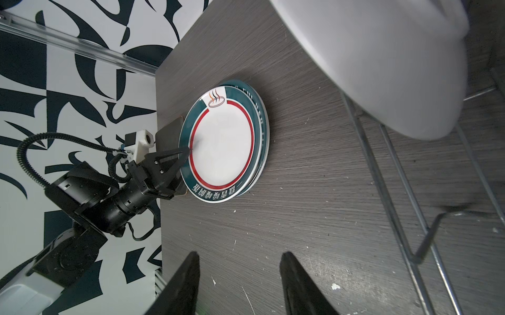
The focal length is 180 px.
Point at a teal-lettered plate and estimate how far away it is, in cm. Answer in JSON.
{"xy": [221, 131], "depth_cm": 35.8}
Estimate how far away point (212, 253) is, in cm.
40.5
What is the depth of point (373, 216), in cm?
19.2
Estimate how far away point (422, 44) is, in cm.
7.9
